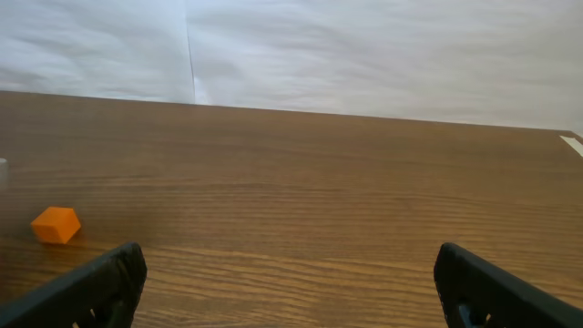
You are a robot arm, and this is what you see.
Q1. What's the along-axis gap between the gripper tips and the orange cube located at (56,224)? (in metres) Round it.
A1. About 0.16 metres along the axis.

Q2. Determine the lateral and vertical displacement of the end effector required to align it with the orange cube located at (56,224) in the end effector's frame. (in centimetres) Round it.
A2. The gripper should go 24 centimetres left and 12 centimetres down.

